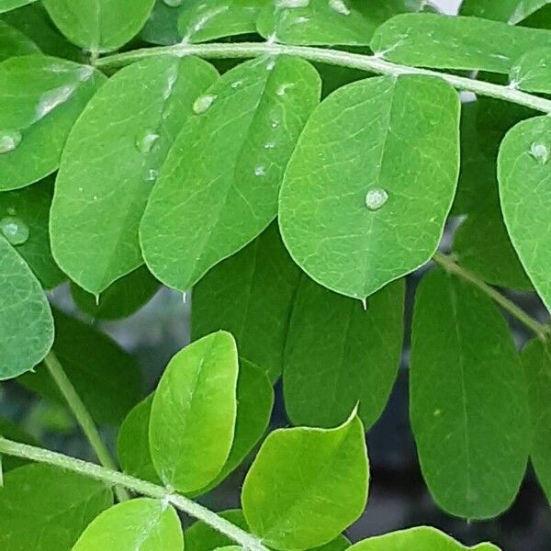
Quick one: depth of the green leaflet near (466, 399)? Tell me briefly.
Answer: Relative to the camera, the green leaflet near (466, 399) sits at a depth of 7.5 inches.
Quick one: depth of the plant stem near (81, 415)? Tell me briefly.
Answer: Relative to the camera, the plant stem near (81, 415) sits at a depth of 7.2 inches.
Quick one: depth of the surface at (545, 270)? Tell me briefly.
Answer: Relative to the camera, the surface at (545, 270) sits at a depth of 5.7 inches.
Quick one: depth of the surface at (426, 230)? Tell me briefly.
Answer: Relative to the camera, the surface at (426, 230) sits at a depth of 5.9 inches.
